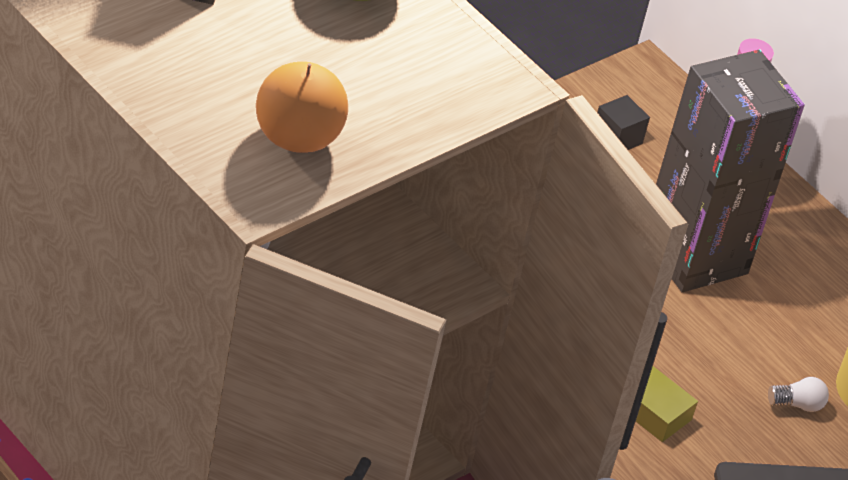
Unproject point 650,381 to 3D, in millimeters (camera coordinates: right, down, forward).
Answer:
(186, 116, 2505)

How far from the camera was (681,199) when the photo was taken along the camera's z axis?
258.1 cm

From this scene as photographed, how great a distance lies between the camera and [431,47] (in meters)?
2.16

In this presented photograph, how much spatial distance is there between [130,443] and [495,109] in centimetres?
37.4

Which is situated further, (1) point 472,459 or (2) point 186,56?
(1) point 472,459

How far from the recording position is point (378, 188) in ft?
6.76

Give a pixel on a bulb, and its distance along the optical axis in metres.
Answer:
(800, 394), 2.524 metres

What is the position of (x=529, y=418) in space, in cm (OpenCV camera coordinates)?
(8.0, 13.6, 232.0)

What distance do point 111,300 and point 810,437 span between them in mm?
655

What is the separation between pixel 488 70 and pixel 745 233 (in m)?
0.51

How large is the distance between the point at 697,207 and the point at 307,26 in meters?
0.52

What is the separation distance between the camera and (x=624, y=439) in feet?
7.50

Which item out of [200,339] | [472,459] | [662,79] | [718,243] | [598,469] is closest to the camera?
[200,339]

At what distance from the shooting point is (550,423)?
90.29 inches

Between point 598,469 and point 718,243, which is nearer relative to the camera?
point 598,469

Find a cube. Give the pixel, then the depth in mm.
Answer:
[625, 120], 2713 mm

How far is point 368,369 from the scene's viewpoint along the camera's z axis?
201.4 centimetres

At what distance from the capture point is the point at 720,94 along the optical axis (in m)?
2.50

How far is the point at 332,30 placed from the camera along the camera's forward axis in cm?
216.0
